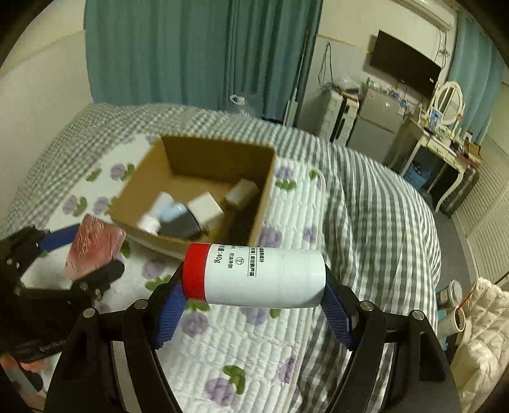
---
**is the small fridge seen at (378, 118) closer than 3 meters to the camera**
yes

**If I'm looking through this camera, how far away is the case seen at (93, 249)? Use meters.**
0.113 meters

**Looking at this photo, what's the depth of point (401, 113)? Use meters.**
1.180 meters

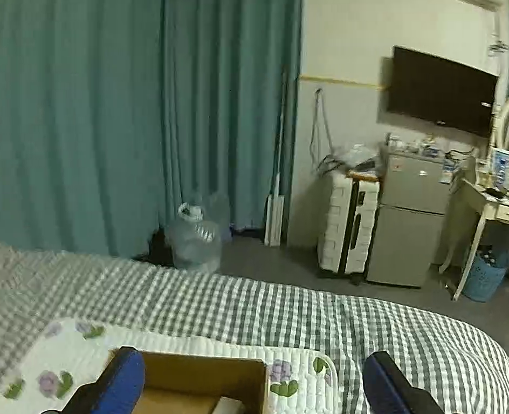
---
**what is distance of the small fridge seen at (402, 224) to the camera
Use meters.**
1.773 meters

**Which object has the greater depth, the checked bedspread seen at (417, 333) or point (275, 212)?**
point (275, 212)

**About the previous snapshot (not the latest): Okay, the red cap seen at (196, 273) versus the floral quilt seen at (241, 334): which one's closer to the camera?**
the red cap

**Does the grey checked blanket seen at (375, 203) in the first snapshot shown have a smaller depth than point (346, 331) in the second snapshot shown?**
yes

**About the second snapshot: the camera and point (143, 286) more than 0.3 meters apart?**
yes

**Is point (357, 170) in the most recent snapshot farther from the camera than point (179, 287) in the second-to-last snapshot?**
yes

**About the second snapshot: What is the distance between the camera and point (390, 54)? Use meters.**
1.832 meters

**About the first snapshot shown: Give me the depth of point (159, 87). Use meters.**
1.091 meters

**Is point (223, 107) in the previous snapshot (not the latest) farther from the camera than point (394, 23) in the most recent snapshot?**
yes

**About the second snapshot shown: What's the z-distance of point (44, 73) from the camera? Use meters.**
1.124 meters

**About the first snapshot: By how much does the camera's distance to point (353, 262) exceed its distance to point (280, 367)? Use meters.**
0.060 meters

